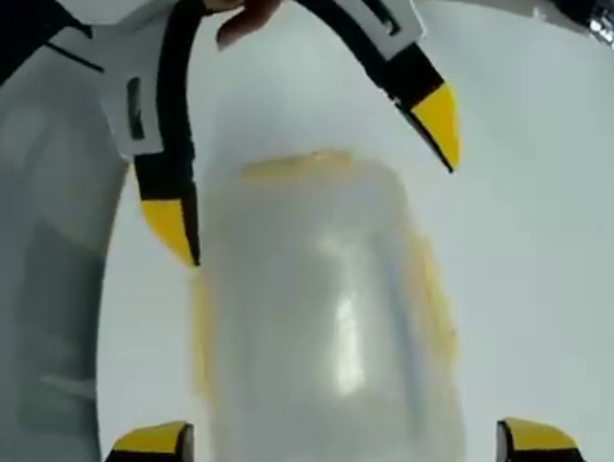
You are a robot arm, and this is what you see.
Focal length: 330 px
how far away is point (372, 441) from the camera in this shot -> 16.7 centimeters
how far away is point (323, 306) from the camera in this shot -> 21.4 centimeters
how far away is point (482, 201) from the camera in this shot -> 24.7 centimeters
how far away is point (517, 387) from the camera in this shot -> 17.0 centimeters
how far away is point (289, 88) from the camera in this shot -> 34.2 centimeters
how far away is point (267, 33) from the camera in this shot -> 43.3 centimeters
